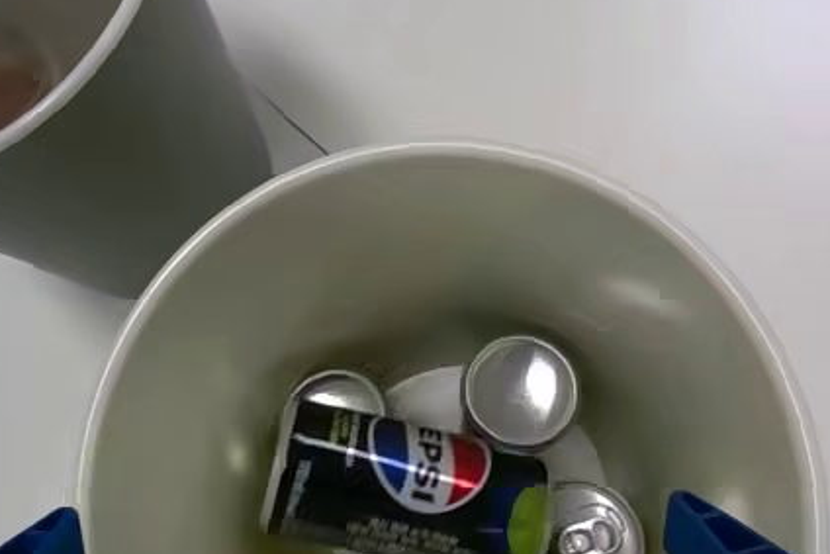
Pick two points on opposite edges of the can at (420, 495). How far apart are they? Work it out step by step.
Actual size ≈ 11.3 cm
Edges: (272, 464), (548, 522)
Size in pixels = √((548 − 272)² + (522 − 464)²) = 282 px
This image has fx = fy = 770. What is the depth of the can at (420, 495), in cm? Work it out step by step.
Depth = focal length × actual size ÷ size in pixels = 770 × 11.3 ÷ 282 = 30.9 cm
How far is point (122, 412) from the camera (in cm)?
24.1
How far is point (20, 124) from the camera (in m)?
0.276
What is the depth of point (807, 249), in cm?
43.3
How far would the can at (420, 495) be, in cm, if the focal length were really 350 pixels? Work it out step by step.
Depth = focal length × actual size ÷ size in pixels = 350 × 11.3 ÷ 282 = 14.0 cm
